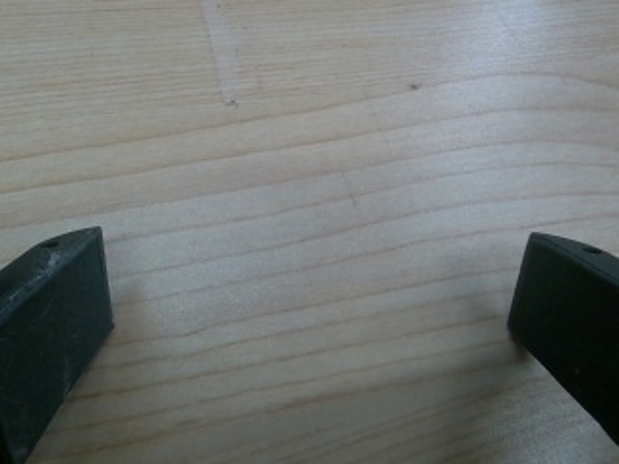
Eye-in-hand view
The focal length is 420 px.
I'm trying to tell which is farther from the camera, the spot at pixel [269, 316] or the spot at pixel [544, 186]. The spot at pixel [544, 186].
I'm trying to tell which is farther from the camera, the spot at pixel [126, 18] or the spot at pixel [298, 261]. The spot at pixel [126, 18].
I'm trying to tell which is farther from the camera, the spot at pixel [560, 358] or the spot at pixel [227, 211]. The spot at pixel [227, 211].
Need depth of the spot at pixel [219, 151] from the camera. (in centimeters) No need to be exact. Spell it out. Twelve centimetres.
